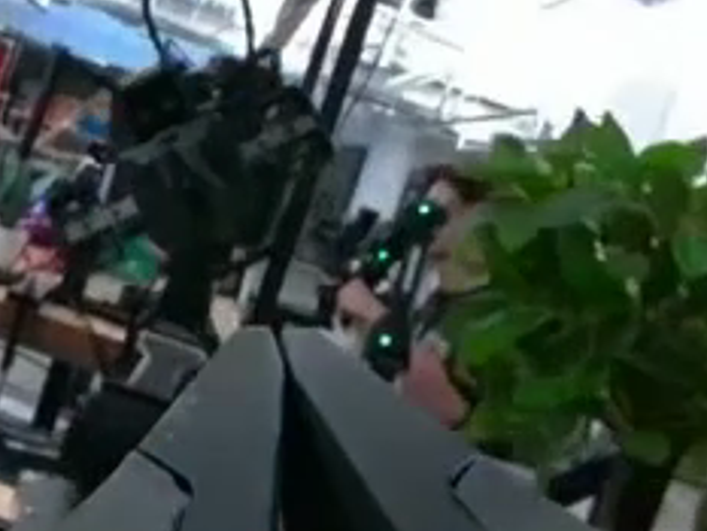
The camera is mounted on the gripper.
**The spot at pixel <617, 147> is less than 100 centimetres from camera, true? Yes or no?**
yes

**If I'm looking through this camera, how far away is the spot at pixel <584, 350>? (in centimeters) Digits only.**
48

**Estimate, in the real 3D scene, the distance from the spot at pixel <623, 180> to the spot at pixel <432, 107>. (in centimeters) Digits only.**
473

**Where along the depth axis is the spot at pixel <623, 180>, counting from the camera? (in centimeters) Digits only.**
47

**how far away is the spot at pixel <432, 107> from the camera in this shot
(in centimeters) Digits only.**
513

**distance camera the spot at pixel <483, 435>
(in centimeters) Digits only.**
55

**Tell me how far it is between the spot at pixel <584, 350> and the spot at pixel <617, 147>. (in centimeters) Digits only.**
10

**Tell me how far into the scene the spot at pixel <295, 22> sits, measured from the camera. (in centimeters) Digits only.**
560

